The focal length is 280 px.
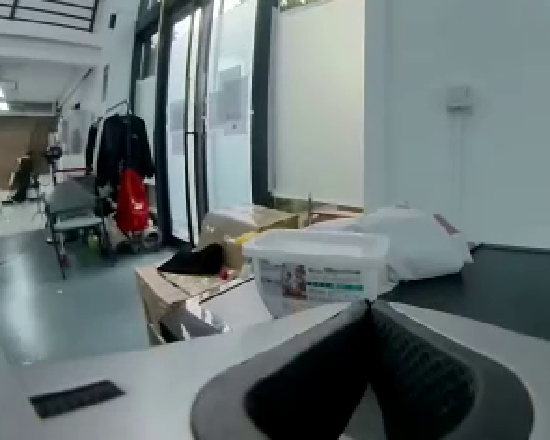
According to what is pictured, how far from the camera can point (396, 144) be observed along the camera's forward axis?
3.114 feet

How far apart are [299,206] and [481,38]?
138.0cm

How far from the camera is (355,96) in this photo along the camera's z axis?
1.346m

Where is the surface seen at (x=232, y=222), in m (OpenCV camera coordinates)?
(-0.217, 0.015, 1.504)

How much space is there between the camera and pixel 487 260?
414 millimetres

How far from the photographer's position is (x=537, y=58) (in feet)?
1.676

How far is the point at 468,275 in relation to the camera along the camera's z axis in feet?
1.248

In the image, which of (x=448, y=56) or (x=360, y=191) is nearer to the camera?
(x=448, y=56)

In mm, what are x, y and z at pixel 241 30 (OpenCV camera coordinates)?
(-337, -1390, 1906)

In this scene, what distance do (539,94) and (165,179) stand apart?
127.30 inches

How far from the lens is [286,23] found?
1.611 m

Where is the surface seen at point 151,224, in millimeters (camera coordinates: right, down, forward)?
(-1321, 75, 3168)

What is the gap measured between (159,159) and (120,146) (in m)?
0.416

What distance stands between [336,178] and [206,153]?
132.7cm

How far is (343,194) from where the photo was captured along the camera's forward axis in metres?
1.535

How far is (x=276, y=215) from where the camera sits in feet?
5.147

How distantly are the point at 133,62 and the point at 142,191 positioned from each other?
6.319 feet

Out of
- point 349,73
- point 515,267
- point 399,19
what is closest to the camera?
point 515,267

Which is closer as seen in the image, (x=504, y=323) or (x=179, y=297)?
(x=504, y=323)

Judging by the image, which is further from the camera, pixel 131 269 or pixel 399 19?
pixel 131 269

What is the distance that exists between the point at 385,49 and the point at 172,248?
288.4 cm

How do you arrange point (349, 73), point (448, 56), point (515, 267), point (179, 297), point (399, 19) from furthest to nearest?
point (349, 73) > point (179, 297) > point (399, 19) > point (448, 56) > point (515, 267)

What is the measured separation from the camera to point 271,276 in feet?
1.122
